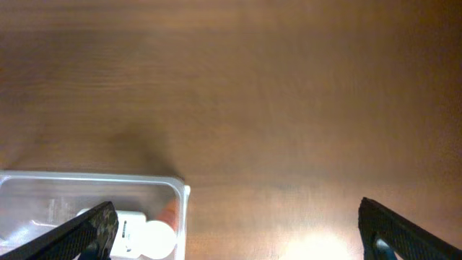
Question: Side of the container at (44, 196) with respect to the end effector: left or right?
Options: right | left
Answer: left

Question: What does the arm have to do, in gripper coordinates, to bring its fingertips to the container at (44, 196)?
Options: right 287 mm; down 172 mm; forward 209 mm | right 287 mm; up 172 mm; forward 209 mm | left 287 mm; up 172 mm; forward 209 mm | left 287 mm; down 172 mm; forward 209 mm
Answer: left 287 mm; down 172 mm; forward 209 mm

